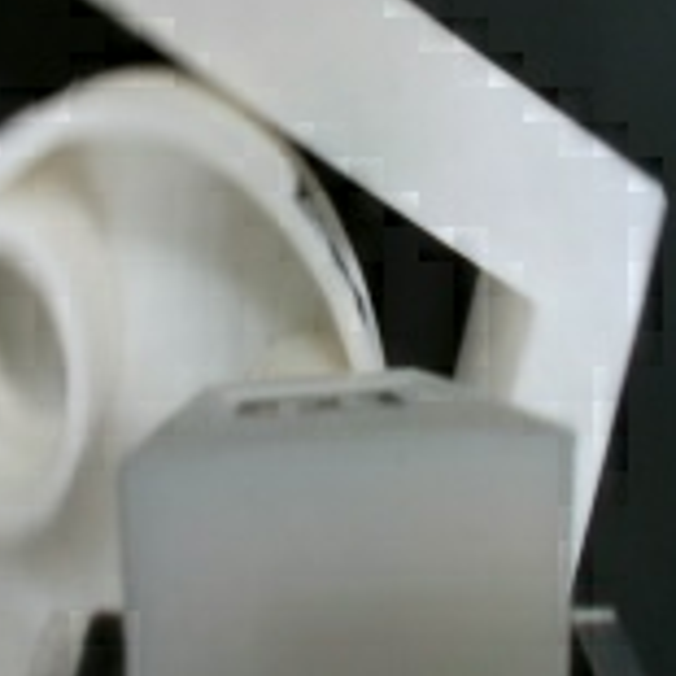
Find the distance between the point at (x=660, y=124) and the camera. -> About 16.5 cm from the camera.
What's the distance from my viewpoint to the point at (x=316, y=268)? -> Looks like 13.4 cm.
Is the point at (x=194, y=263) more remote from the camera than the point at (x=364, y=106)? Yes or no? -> Yes.
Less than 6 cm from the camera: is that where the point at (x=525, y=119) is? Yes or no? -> No.
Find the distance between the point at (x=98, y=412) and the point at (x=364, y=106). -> It comes to 6.8 cm.
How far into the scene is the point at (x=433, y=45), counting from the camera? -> Depth: 12.7 cm.
